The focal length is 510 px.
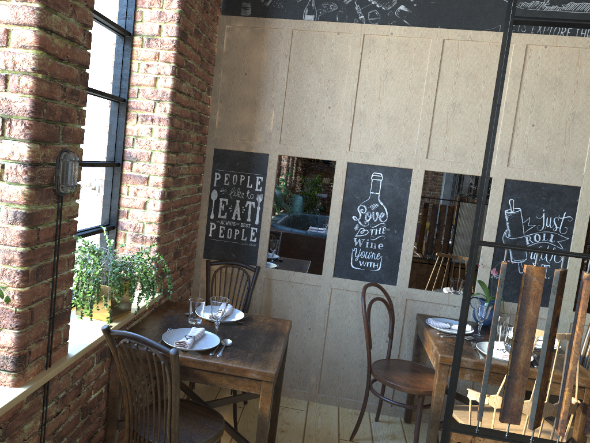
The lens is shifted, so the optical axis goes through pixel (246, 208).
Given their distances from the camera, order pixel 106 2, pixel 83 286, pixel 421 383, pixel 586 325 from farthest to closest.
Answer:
pixel 586 325
pixel 421 383
pixel 106 2
pixel 83 286

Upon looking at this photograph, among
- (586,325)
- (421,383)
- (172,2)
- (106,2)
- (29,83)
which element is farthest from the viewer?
(586,325)

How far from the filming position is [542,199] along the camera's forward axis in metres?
3.13

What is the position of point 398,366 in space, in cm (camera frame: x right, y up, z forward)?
(92, -96, 308)

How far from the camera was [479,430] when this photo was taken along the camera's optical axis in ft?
5.25

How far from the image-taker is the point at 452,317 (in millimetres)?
3275

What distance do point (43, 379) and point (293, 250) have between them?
2.03m

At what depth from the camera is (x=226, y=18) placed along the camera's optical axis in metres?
3.37

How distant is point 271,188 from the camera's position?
3.41 m

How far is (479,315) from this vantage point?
2.90 m

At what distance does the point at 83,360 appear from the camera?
6.70ft

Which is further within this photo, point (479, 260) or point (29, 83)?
point (479, 260)

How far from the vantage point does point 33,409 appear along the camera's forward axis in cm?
169

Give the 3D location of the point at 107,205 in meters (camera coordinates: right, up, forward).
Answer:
(-0.75, 0.01, 2.73)

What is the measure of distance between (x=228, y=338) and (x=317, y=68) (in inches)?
72.2

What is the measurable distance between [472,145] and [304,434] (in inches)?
80.6

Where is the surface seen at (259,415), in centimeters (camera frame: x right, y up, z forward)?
(6, -88, 217)

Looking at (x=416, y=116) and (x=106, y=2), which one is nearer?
(x=106, y=2)

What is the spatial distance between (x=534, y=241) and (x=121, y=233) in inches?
98.5

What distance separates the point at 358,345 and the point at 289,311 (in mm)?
509

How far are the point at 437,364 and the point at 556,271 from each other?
1249 millimetres

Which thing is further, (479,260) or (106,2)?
(479,260)

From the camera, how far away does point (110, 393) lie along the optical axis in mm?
2284
